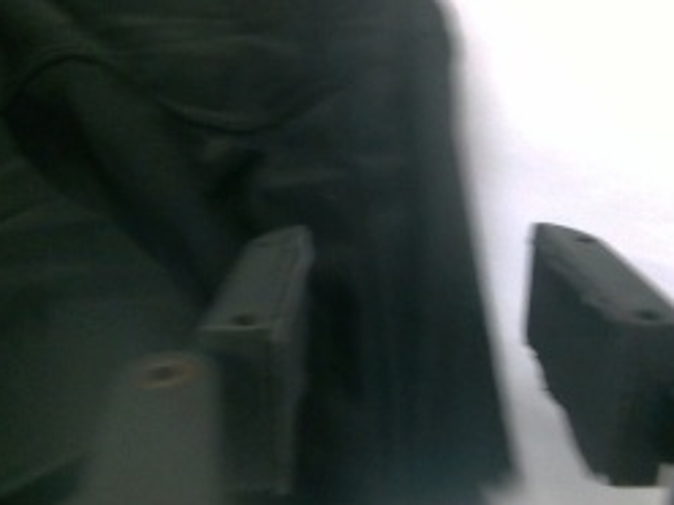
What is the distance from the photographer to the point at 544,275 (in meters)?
0.090

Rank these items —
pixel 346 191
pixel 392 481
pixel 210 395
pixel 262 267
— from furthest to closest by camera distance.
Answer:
pixel 346 191, pixel 392 481, pixel 262 267, pixel 210 395

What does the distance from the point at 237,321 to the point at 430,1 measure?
0.493 ft

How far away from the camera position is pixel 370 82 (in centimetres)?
17.6

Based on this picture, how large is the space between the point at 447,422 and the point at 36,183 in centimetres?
14.4

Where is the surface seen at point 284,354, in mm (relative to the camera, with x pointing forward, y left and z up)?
(75, 7, -13)

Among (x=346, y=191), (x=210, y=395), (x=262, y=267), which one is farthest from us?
(x=346, y=191)

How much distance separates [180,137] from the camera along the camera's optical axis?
180mm

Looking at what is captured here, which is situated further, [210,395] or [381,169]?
[381,169]

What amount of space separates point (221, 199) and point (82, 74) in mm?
69

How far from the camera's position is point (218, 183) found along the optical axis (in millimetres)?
172

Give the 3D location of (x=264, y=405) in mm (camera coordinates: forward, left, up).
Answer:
(74, 9, -19)

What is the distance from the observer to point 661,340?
2.72 inches

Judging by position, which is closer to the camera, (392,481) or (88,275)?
(392,481)

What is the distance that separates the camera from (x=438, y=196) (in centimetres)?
15.7

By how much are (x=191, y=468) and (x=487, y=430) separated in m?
0.087

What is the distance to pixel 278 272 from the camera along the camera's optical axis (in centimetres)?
8.5

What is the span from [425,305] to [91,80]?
0.130 metres

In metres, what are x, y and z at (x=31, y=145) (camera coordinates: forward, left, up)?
(0.193, 0.098, 0.035)

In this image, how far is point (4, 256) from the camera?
17.6 cm

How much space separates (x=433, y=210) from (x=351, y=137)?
33mm

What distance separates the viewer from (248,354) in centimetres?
7.3

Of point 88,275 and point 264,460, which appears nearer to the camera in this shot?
point 264,460
